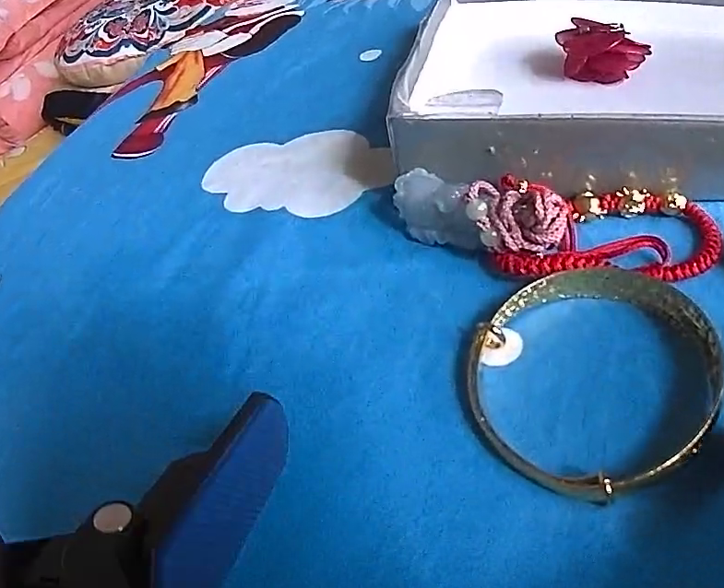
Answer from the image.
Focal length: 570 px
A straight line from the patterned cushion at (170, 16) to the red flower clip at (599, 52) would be 58.5 cm long.
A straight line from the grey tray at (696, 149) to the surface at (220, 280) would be 15.4 cm long.
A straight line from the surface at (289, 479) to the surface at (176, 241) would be 11.0 cm long.
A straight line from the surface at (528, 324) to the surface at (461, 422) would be 3.3 cm long.
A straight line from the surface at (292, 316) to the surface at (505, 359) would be 6.2 cm long.
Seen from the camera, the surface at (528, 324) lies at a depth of 14.1 cm.
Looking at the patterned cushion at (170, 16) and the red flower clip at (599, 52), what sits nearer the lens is the red flower clip.
